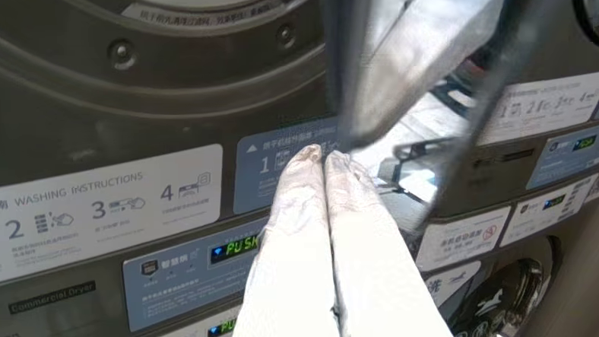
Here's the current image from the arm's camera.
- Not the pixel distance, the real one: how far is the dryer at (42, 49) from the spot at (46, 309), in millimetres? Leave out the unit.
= 243
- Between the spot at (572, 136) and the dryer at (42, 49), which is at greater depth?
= spot at (572, 136)
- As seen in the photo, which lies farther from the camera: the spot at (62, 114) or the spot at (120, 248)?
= spot at (120, 248)
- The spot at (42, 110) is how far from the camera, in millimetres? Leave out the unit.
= 371
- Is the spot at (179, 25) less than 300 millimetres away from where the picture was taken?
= no
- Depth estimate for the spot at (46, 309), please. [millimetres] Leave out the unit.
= 455
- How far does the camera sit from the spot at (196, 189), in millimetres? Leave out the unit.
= 491
